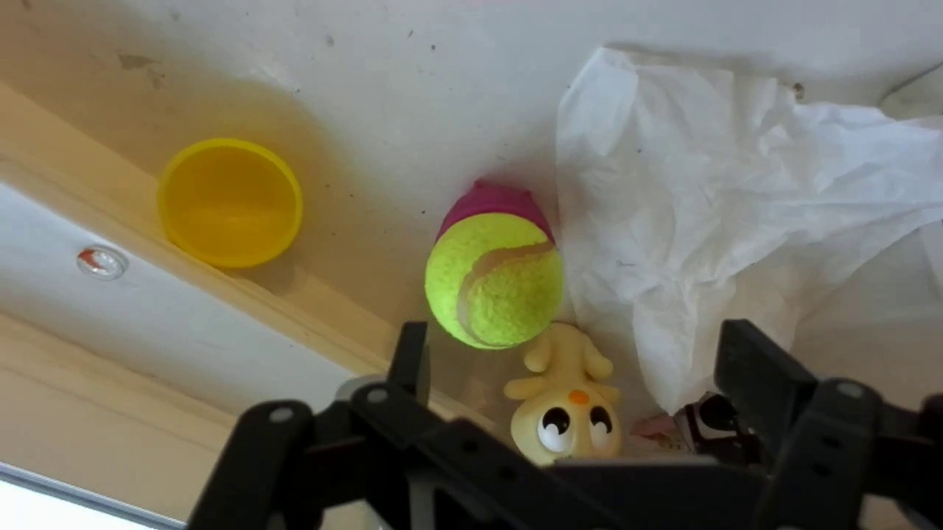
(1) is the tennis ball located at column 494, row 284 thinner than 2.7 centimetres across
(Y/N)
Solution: N
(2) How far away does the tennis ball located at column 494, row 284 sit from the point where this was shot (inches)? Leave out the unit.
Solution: 8.7
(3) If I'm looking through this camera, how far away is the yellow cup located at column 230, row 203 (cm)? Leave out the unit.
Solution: 26.6
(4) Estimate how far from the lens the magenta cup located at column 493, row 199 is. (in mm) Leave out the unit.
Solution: 253
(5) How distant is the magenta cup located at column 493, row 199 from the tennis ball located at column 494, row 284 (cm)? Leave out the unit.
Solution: 5.1
